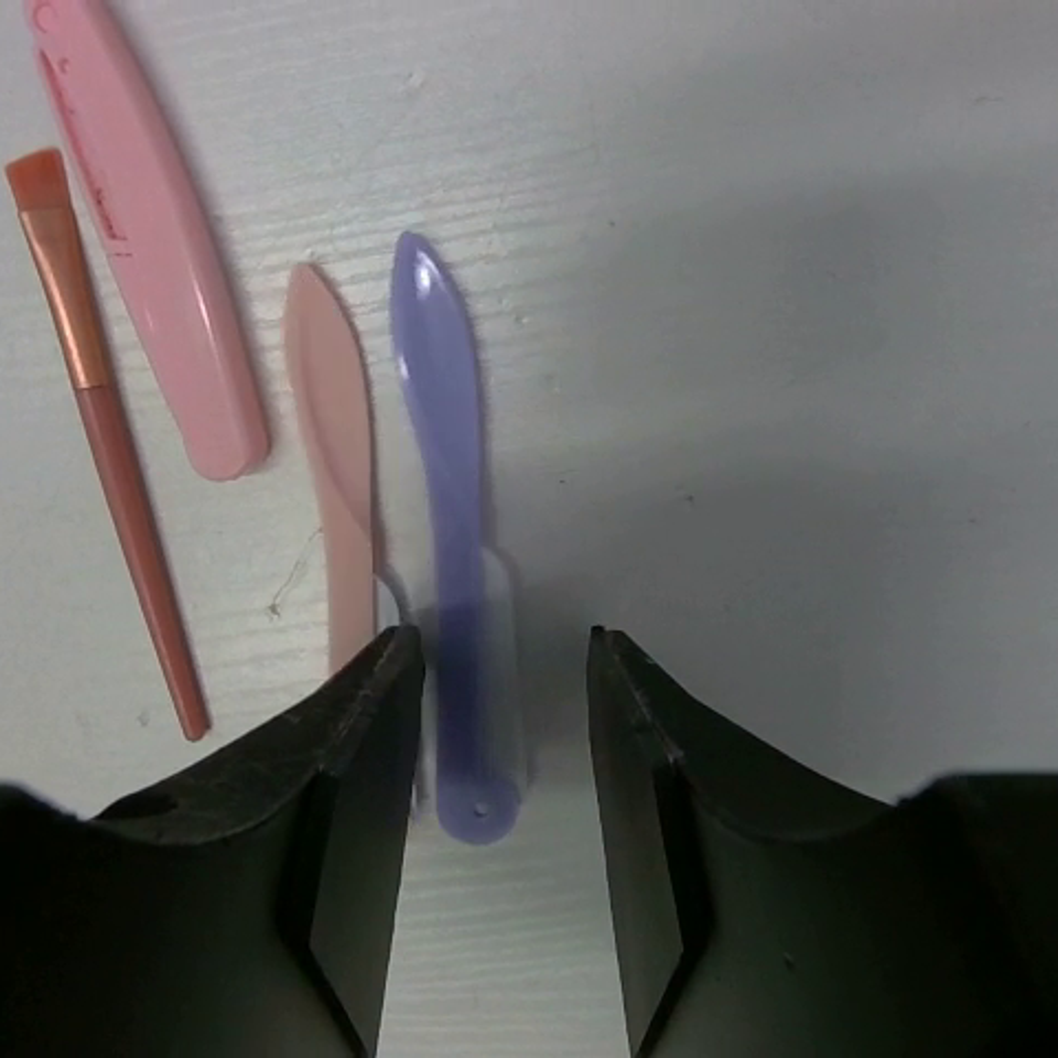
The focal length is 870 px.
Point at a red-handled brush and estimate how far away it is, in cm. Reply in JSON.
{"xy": [102, 463], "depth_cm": 14.9}
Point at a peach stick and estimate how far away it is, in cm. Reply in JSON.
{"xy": [333, 433], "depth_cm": 14.5}
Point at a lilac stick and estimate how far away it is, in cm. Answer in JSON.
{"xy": [450, 530], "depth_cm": 14.7}
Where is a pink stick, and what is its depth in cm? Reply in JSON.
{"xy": [146, 221], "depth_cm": 13.7}
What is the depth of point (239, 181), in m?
0.137
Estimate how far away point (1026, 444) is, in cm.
13.6
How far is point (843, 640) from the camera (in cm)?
14.7
